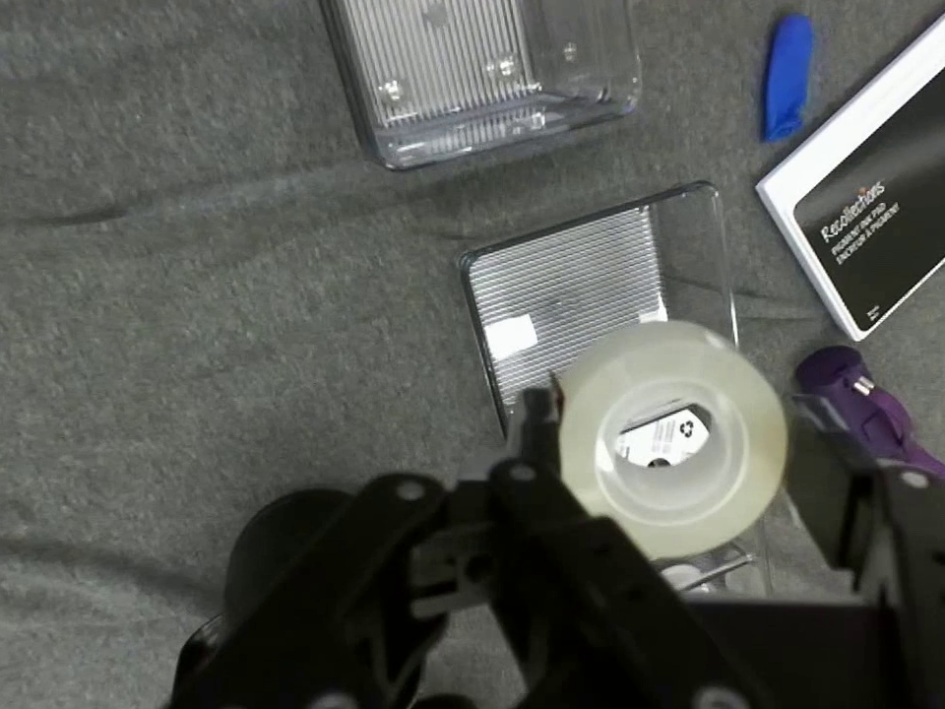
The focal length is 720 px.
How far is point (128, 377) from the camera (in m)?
0.33
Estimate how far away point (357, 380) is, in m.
0.37
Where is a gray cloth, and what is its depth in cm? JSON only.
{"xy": [198, 351], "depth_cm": 33.8}
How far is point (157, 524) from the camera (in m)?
0.36
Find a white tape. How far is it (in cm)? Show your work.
Position in the image: (661, 365)
Edges: (585, 353), (753, 521)
Size in the image = √((753 − 585)² + (521 − 353)²) = 238 px
True size ≈ 5.6 cm
Depth = focal length × true size ÷ size in the image = 720 × 5.6 ÷ 238 = 16.9 cm
